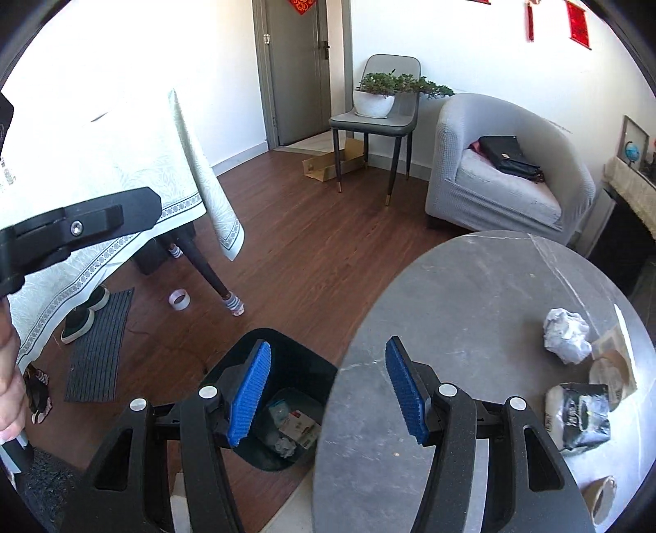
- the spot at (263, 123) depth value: 188.9cm.
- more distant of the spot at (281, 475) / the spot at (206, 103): The spot at (206, 103).
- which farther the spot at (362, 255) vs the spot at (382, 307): The spot at (362, 255).
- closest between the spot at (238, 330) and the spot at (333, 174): The spot at (238, 330).
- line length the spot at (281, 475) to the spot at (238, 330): 48.1cm.
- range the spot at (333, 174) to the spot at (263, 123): 100.5cm.
